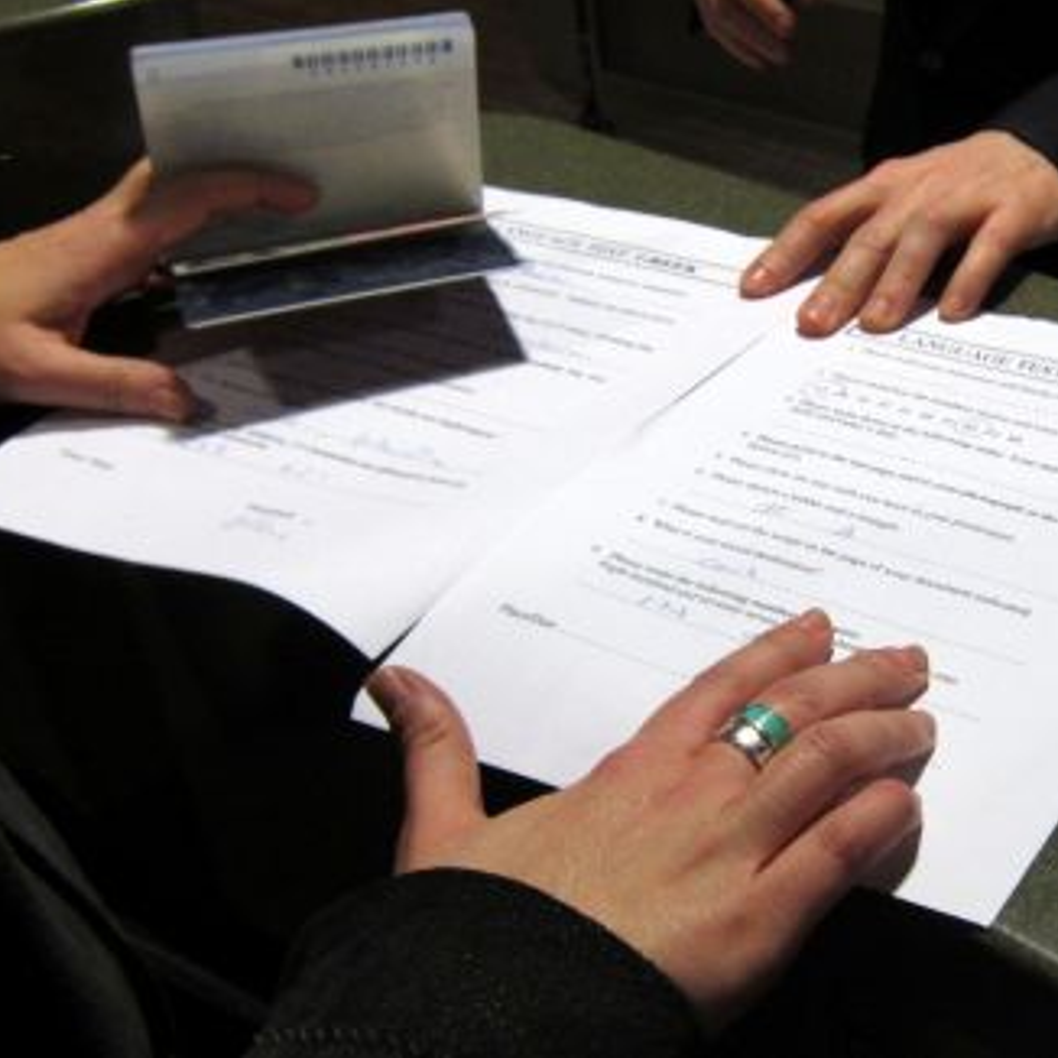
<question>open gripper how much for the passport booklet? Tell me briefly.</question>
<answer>Around 9cm across.</answer>
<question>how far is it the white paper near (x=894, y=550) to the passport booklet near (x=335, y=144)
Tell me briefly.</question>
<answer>Around 24cm.</answer>
